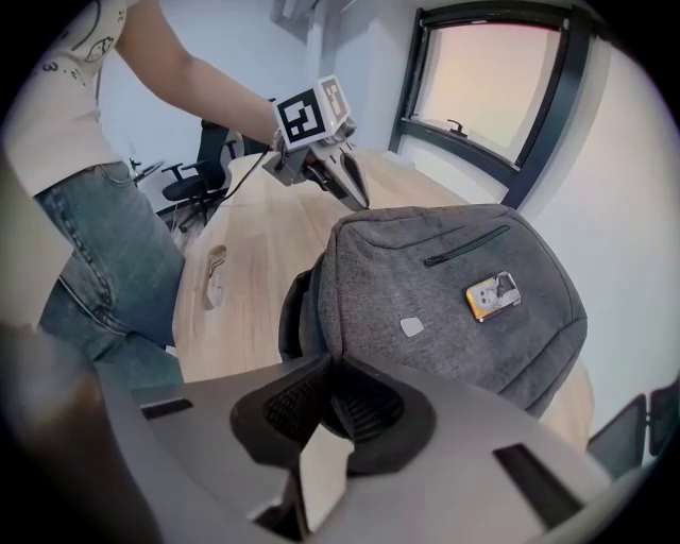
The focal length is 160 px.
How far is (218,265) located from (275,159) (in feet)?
0.607

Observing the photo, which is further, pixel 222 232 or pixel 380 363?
pixel 222 232

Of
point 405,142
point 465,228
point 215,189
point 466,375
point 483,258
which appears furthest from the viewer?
point 215,189

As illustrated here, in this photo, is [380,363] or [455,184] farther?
[455,184]

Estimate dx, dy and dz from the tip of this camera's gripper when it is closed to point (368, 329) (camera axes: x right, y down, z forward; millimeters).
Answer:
(33, -4, 31)

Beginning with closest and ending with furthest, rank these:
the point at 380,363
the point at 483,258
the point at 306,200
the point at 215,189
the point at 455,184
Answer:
the point at 380,363 < the point at 483,258 < the point at 306,200 < the point at 455,184 < the point at 215,189

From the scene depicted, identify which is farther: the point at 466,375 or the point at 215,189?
the point at 215,189

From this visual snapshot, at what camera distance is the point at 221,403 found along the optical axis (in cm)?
4.1

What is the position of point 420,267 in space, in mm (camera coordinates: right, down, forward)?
(100, -9, 185)

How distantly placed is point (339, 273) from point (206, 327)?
0.168 m

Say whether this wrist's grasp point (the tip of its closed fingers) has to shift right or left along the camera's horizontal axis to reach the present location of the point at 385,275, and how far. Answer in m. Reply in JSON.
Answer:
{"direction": "right", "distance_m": 0.058}

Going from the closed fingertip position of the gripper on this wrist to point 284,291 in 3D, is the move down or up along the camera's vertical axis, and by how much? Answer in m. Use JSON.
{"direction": "up", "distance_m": 0.032}

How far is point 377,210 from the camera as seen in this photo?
0.202m

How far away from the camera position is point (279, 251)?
0.756 ft

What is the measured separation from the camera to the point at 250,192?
13.45 inches

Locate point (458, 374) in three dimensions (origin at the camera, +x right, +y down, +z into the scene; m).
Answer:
(0.117, 0.098, 0.120)

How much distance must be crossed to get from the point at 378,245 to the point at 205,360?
237 mm

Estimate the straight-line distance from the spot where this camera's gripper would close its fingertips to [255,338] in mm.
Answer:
95

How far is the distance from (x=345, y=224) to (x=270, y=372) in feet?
0.514

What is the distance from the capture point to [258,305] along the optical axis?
0.177 metres

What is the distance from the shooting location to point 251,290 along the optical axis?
0.188 meters

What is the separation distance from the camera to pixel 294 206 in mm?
307

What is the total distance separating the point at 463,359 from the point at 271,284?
229 millimetres

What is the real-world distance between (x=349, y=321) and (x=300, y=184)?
37.6cm

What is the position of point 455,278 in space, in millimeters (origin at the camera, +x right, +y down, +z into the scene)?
(146, 5, 176)

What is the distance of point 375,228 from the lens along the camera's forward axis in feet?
0.631

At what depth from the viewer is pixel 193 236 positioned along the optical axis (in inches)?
49.07
